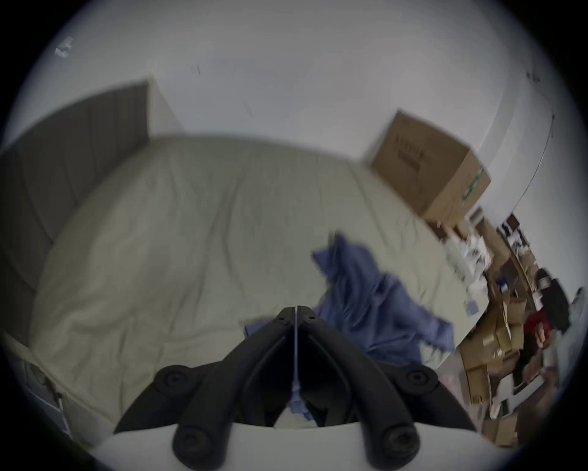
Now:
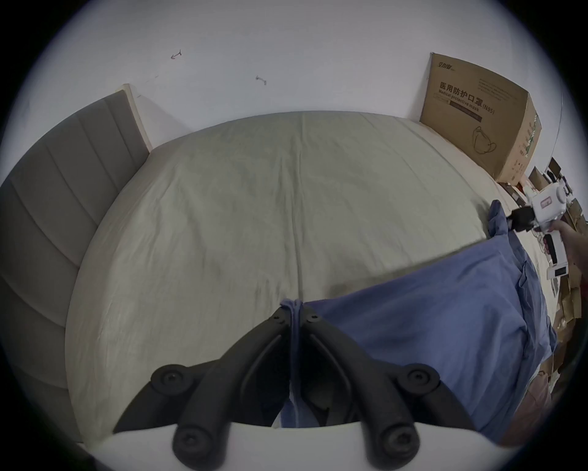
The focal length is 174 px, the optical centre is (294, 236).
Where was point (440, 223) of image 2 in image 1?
[320, 228]
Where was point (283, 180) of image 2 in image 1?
[231, 187]
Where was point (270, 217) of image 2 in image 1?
[217, 203]
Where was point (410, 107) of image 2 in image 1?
[365, 152]
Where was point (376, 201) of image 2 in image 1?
[279, 209]
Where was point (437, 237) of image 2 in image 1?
[312, 234]
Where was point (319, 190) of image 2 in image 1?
[249, 197]
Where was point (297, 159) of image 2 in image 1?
[246, 176]
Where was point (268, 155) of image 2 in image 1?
[229, 170]
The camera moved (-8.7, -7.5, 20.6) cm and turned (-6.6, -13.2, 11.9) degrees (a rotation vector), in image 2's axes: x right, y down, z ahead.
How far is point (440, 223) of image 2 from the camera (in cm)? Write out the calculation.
In image 1: (320, 228)
Lens distortion: too large to triangulate
Depth by eye ≈ 23.3 cm
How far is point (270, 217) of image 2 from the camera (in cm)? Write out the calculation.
In image 1: (217, 203)
Lens distortion: small
With the camera's turn undone = (217, 203) rotated by (6.6, 13.2, -11.9) degrees = (253, 197)
Parallax in y = 197 - 217 = -20 px
Pixels from centre = 197 - 236 = -39 px
Depth = (focal length · move down - pixels from centre · move ahead) / parallax = (174 · (-7.5) - (-39) · 20.6) / (-20) = (-1305 - (-803.4)) / (-20) = -501.6 / (-20) = 25.1 cm
